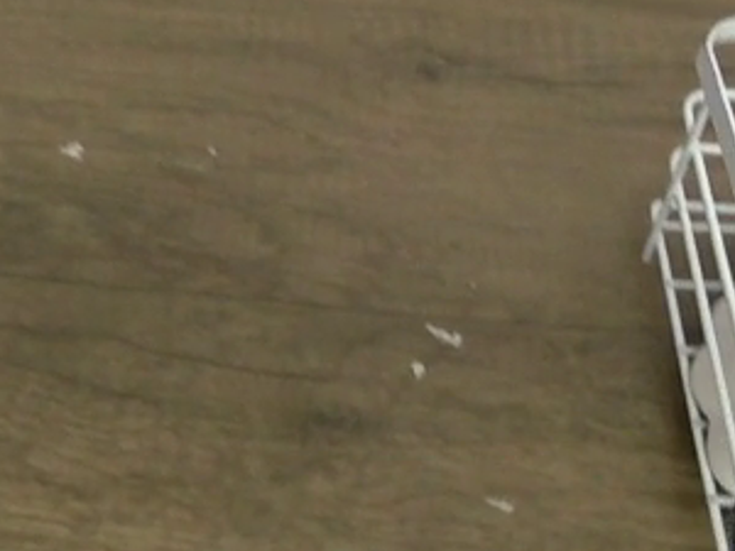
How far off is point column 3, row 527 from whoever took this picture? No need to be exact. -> 34 centimeters
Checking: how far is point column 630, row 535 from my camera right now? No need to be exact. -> 38 centimeters
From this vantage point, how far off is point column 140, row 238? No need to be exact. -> 41 centimeters
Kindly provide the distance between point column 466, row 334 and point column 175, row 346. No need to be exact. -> 12 centimeters
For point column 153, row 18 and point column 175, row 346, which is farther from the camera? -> point column 153, row 18
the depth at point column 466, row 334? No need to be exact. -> 41 centimeters
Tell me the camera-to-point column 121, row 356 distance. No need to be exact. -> 38 centimeters
